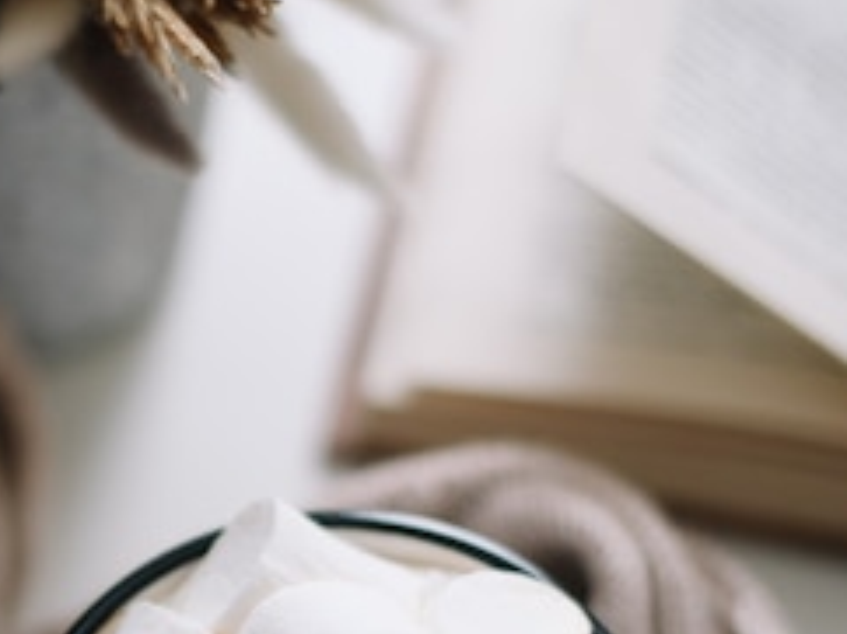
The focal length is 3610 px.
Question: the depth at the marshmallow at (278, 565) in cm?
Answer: 49.0 cm

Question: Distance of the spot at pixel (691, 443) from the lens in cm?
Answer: 61.8 cm

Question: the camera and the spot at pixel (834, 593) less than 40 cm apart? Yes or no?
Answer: no

